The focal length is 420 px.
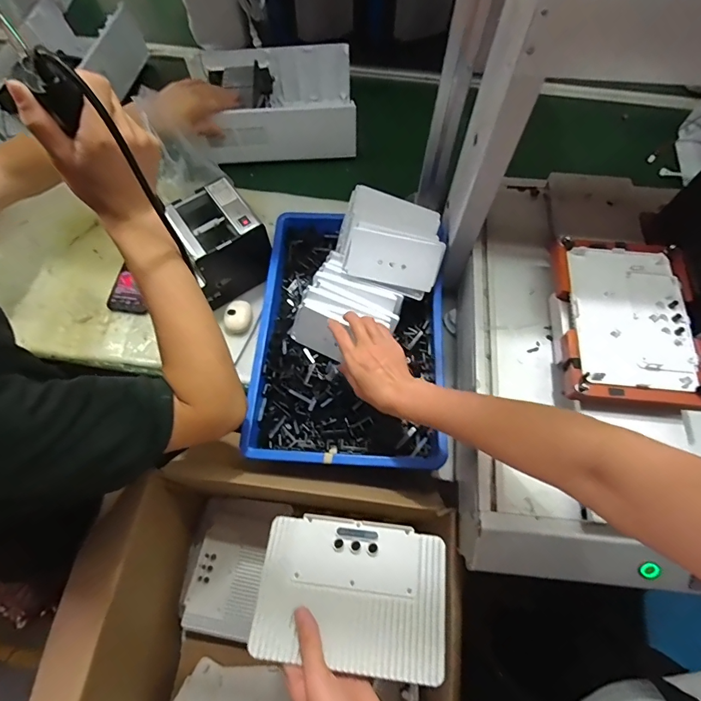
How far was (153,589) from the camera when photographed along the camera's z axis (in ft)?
2.104

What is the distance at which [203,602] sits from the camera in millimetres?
728

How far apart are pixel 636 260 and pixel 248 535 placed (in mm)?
753

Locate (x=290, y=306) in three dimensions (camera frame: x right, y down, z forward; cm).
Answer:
(-10.4, -7.7, 72.8)

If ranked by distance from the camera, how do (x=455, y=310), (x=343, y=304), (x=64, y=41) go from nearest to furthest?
(x=343, y=304) → (x=455, y=310) → (x=64, y=41)

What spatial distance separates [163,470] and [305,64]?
84.2 cm

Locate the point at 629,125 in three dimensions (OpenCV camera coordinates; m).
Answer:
(0.599, -0.483, 0.906)

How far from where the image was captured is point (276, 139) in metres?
0.871

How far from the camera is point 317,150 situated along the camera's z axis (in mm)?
893

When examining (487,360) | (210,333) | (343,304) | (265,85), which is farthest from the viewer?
(265,85)

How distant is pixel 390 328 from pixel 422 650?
400 millimetres

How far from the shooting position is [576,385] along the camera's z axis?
479 millimetres

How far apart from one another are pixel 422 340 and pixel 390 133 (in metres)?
0.673

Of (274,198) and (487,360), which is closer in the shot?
(487,360)

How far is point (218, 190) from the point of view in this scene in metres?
0.690

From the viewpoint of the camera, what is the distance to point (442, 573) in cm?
43.7

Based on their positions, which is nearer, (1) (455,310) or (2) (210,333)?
(2) (210,333)

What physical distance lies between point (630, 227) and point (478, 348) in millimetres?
304

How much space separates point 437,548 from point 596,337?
12.06 inches

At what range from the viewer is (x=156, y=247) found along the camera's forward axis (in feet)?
1.524

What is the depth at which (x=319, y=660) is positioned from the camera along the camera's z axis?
38.0 centimetres

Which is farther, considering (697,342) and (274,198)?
(274,198)

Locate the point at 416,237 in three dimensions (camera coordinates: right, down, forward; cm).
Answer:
(10.1, -17.3, 64.6)
